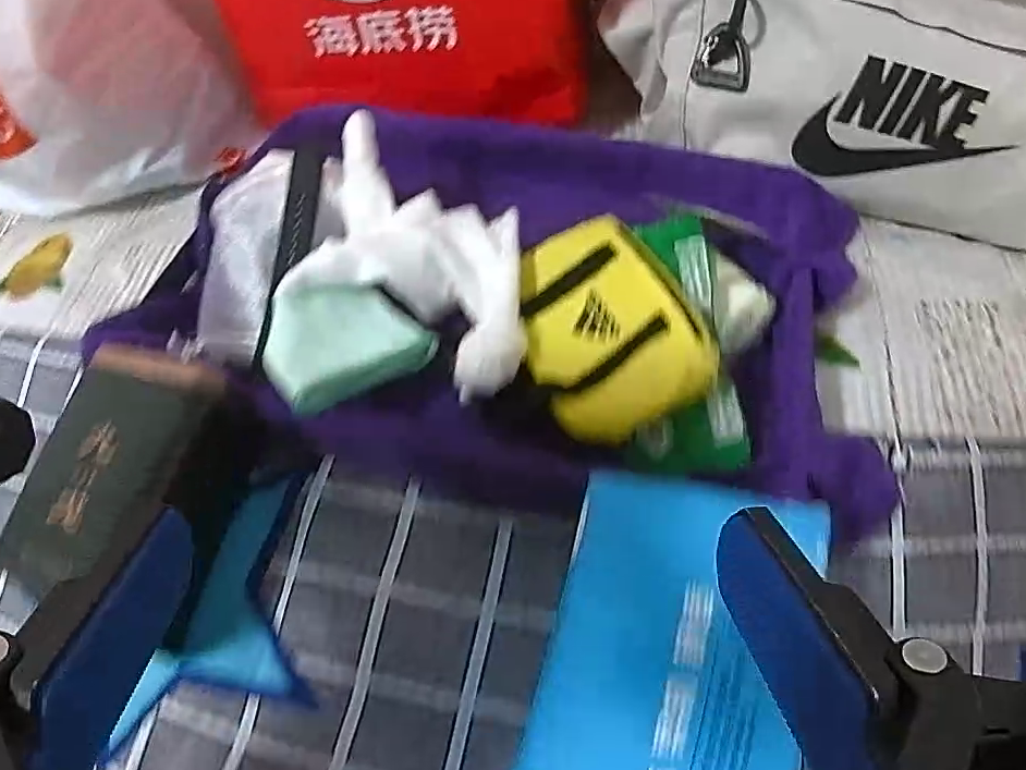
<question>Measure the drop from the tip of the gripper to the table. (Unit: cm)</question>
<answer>14.1 cm.</answer>
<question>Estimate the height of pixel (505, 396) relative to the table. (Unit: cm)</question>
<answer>1.9 cm.</answer>
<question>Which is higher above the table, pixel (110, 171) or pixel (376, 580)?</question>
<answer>Pixel (110, 171).</answer>
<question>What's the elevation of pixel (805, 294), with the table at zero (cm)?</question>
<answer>3.4 cm.</answer>
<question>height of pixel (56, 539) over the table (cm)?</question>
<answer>6.0 cm.</answer>
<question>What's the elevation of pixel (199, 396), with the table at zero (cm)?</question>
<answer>5.7 cm.</answer>
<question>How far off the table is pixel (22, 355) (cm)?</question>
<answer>1.8 cm.</answer>
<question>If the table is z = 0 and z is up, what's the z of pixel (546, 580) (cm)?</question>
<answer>0.0 cm.</answer>
